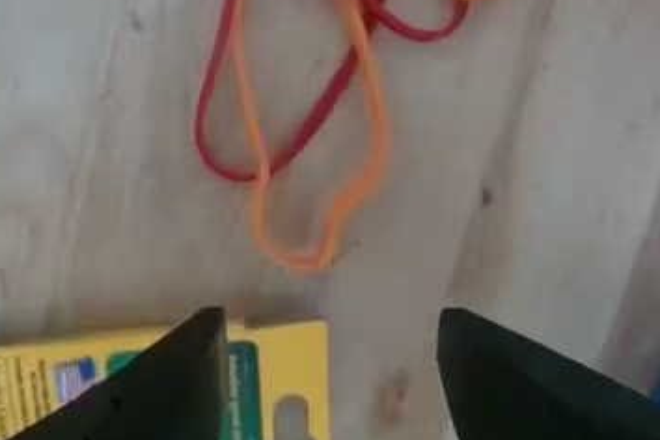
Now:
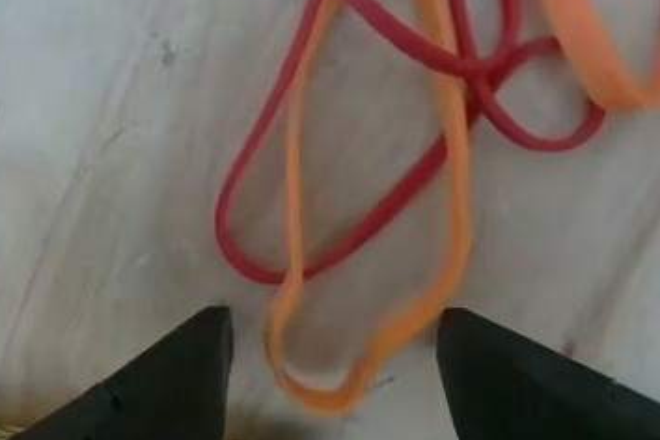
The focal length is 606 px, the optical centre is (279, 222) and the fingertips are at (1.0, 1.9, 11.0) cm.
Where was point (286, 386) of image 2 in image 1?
[276, 257]
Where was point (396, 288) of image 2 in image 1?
[342, 170]
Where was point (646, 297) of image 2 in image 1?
[534, 145]
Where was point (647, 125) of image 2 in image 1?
[503, 7]
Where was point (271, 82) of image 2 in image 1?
[215, 28]
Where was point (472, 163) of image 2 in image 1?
[378, 62]
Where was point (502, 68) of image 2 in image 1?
out of view
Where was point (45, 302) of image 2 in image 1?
[78, 232]
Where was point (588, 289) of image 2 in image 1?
[489, 146]
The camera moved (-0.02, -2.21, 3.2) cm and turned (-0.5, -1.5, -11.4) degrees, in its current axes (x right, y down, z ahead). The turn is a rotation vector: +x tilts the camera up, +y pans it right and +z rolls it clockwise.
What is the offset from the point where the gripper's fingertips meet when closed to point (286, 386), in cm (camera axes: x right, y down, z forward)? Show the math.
Same point in image 1: (276, 257)
Lens distortion: small
Without the rotation = (276, 257) rotated by (0.5, 1.5, 11.4) degrees = (285, 252)
Parallax in y = 252 - 386 = -134 px
Pixels from centre = 252 - 222 = 30 px
Depth = (focal length · move down - pixels from centre · move ahead) / parallax = (606 · (-2.21) - 30 · 3.2) / (-134) = (-1339.26 - 96) / (-134) = -1435.26 / (-134) = 10.7 cm
Right of the camera = (x - centre x) · depth / focal length = (286 - 279) · 10.7 / 606 = 0.1 cm
Down from the camera = (y - centre y) · depth / focal length = (386 - 222) · 10.7 / 606 = 2.9 cm
Offset = (right, down, depth) - fingertips = (0.1, 2.9, 10.7) - (1.0, 1.9, 11.0) = (-0.9, 1.0, -0.3) cm
If I closed now, would that point be between the fingertips? yes
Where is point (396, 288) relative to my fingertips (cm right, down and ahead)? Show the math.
Same point in image 1: (342, 170)
Lens distortion: small
Without the rotation = (342, 170) rotated by (0.5, 1.5, 11.4) degrees = (368, 180)
Parallax in y = 180 - 288 = -108 px
Pixels from centre = 180 - 222 = -42 px
Depth = (focal length · move down - pixels from centre · move ahead) / parallax = (606 · (-2.21) - (-42) · 3.2) / (-108) = (-1339.26 - (-134.4)) / (-108) = -1204.86 / (-108) = 11.2 cm
Right of the camera = (x - centre x) · depth / focal length = (396 - 279) · 11.2 / 606 = 2.2 cm
Down from the camera = (y - centre y) · depth / focal length = (288 - 222) · 11.2 / 606 = 1.2 cm
Offset = (right, down, depth) - fingertips = (2.2, 1.2, 11.2) - (1.0, 1.9, 11.0) = (1.2, -0.7, 0.2) cm
If I closed now, would that point be between the fingertips? yes
